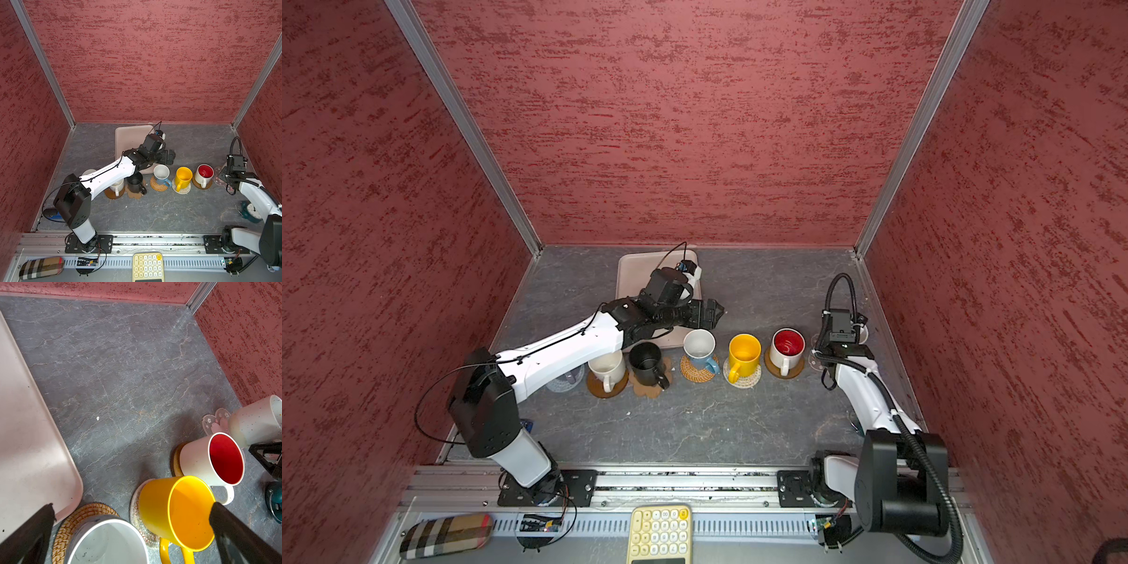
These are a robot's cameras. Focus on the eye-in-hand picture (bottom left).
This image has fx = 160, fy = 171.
To grasp the pink flower coaster at (212, 423), the jaws have to slide right.
The distance separating the speckled mug at (259, 422) from the fingertips is 333 millimeters.
The z-distance from the camera to the pink flower coaster at (212, 423) is 420 millimeters.
